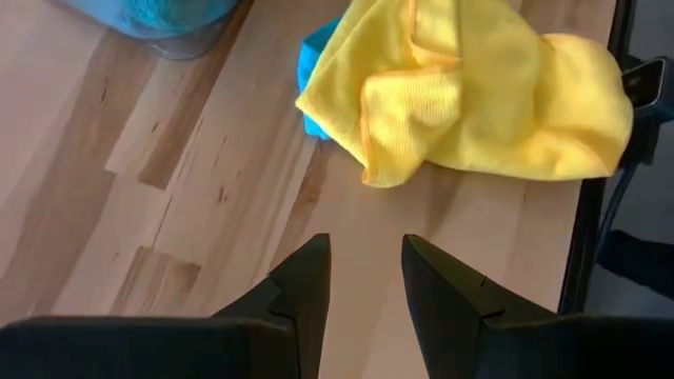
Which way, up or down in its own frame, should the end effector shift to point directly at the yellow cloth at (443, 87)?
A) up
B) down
A)
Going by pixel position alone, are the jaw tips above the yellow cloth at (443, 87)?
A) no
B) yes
A)
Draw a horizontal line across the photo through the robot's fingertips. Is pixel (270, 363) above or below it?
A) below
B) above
A)
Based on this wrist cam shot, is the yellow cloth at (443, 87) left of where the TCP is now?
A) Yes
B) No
B)
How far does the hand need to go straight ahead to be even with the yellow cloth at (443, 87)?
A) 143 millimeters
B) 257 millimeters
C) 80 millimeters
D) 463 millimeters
A)
